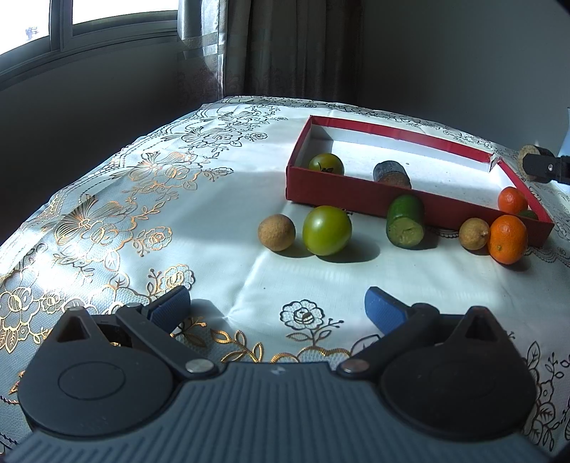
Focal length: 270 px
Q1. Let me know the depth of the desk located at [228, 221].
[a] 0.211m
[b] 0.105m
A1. [a]

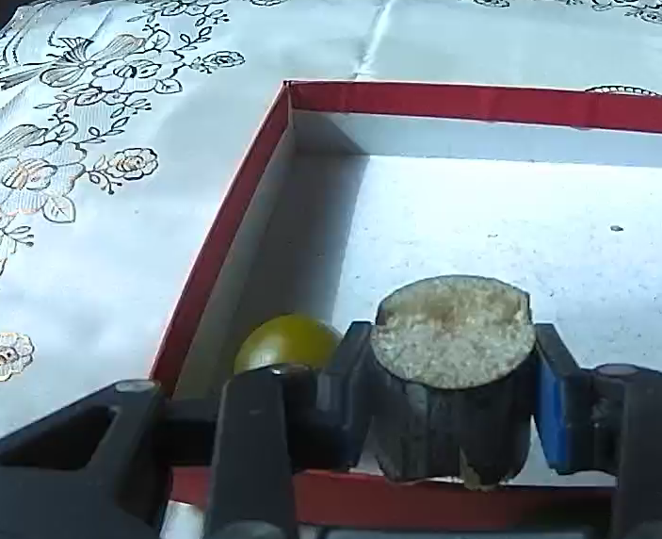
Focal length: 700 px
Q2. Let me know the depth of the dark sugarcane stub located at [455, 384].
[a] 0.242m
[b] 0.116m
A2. [b]

